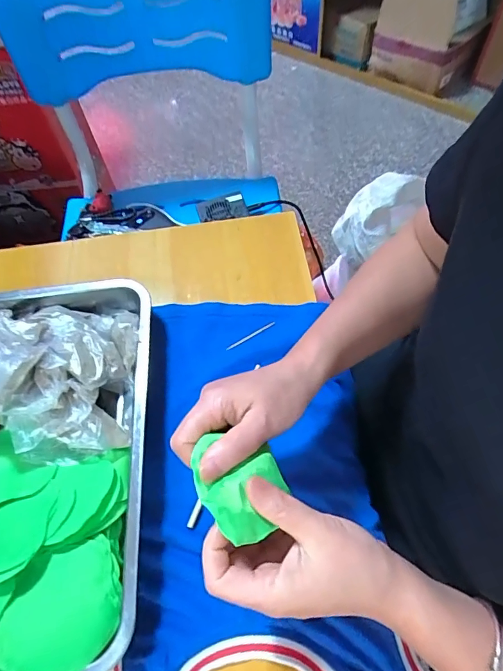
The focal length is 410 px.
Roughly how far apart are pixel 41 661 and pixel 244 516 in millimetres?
188

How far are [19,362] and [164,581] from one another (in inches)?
9.00

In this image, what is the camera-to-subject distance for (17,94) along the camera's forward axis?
3.022 ft

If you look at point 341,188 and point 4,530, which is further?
point 341,188

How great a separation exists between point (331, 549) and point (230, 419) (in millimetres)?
102

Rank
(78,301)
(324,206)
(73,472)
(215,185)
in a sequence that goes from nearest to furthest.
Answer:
(73,472)
(78,301)
(215,185)
(324,206)

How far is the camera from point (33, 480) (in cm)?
37.6

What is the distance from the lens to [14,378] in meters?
0.371

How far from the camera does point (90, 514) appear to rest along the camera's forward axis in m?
0.340

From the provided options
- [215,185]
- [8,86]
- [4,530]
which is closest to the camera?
[4,530]

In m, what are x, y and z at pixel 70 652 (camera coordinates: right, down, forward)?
(-0.128, 0.224, 0.292)

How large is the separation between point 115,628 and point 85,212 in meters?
0.620

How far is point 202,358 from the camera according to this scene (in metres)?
0.452

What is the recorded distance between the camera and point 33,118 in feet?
2.978

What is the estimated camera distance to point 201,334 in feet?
1.523

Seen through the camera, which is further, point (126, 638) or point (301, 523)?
point (126, 638)

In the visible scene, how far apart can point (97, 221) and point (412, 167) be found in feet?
5.299

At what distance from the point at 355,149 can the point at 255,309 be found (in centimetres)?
181.7

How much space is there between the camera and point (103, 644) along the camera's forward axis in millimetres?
295

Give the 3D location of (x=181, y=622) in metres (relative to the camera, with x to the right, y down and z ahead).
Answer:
(-0.055, 0.225, 0.324)

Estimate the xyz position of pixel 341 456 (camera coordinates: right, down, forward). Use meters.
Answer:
(0.086, 0.115, 0.393)

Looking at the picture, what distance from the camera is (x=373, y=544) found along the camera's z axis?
0.818 feet

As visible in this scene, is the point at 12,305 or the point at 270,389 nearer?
the point at 270,389
